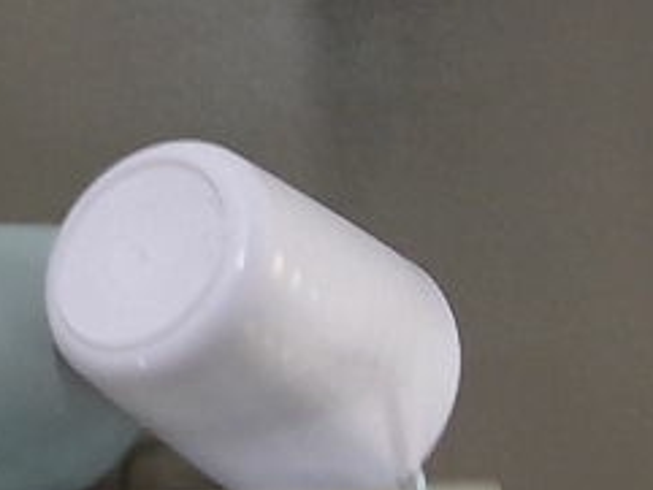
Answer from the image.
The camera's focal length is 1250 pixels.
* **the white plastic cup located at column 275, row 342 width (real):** 63 mm
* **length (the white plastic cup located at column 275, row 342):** 97 mm
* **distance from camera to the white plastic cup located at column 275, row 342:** 260 mm
